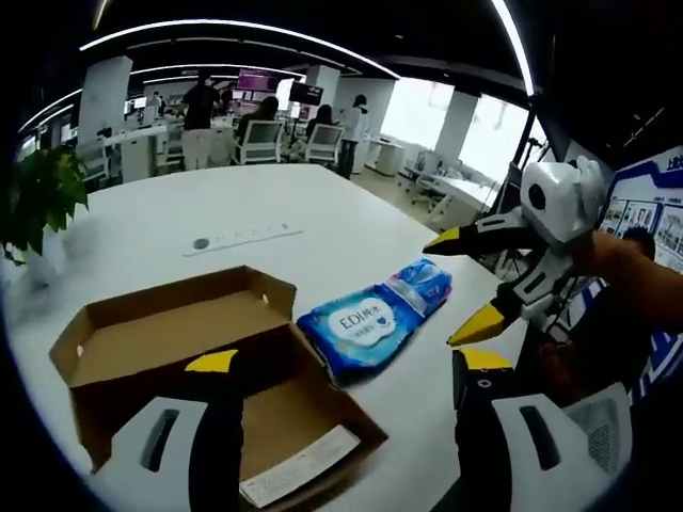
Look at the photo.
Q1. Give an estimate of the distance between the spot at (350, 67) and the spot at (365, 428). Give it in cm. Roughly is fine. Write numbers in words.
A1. seven hundred two centimetres

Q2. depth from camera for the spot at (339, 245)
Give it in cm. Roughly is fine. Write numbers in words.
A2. fifty-three centimetres

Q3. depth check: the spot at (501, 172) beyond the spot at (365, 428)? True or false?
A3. true

